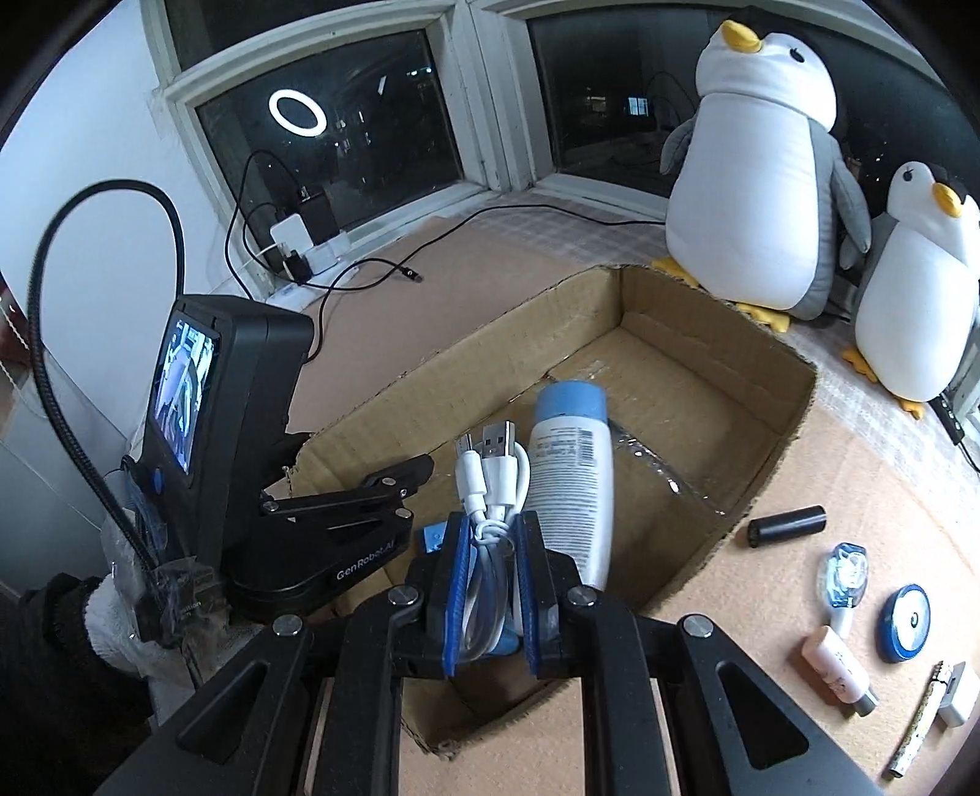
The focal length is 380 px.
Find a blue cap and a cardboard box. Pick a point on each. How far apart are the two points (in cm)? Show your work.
Blue cap: pixel (563, 399), depth ≈ 21.4 cm
Cardboard box: pixel (709, 399), depth ≈ 22.4 cm
Difference across the image ≈ 10.5 cm
Depth difference = 22.4 - 21.4 = 1.0 cm
Distance = sqrt(difference across the image^2 + depth difference^2) = sqrt(10.5^2 + 1.0^2) = 10.5 cm
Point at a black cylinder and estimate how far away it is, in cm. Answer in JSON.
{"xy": [808, 520], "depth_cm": 15.2}
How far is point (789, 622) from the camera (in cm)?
13.4
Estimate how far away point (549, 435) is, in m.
0.202
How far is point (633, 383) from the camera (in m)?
0.243
